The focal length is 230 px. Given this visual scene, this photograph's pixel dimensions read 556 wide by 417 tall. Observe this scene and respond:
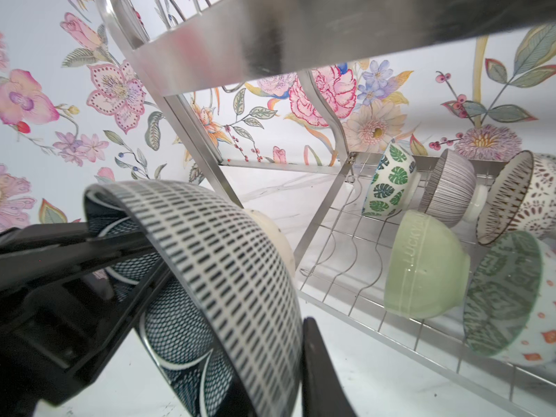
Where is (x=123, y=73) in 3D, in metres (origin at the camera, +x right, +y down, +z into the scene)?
(-0.400, -0.328, 0.592)

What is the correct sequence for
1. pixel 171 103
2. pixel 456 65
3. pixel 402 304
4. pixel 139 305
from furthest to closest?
pixel 456 65 → pixel 402 304 → pixel 171 103 → pixel 139 305

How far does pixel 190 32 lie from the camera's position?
0.109 metres

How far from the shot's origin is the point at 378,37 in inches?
2.68

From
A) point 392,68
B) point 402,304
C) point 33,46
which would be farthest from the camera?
point 33,46

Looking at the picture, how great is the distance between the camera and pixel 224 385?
122 millimetres

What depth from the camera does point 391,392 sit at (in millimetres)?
278

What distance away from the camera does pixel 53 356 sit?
0.341 feet

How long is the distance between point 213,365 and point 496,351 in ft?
0.744

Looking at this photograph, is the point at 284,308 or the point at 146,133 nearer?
the point at 284,308

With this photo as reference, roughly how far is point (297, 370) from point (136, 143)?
2.398 ft

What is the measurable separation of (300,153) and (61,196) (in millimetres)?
578

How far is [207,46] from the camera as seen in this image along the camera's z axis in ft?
0.358

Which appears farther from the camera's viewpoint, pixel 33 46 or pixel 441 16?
pixel 33 46

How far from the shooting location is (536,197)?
0.744 ft

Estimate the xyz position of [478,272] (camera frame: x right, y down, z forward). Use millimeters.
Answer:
(237, 70, 276)

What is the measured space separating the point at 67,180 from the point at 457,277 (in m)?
0.745

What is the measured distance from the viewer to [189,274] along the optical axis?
0.180 feet

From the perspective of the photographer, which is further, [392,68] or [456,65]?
[392,68]

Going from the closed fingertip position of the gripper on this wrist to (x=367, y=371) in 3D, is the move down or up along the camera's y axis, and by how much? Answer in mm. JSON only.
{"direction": "down", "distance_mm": 144}

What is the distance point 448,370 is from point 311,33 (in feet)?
1.143

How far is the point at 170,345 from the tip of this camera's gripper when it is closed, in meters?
0.078

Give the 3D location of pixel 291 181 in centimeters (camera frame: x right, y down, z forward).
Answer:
(3.5, -6.5, 59.1)

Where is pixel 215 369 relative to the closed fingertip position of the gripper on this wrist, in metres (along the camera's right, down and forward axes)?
(-0.034, 0.035, 0.033)

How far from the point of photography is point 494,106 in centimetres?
35.5

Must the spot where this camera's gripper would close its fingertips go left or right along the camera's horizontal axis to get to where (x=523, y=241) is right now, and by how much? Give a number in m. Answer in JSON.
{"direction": "right", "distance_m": 0.238}

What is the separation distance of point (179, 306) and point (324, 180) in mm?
455
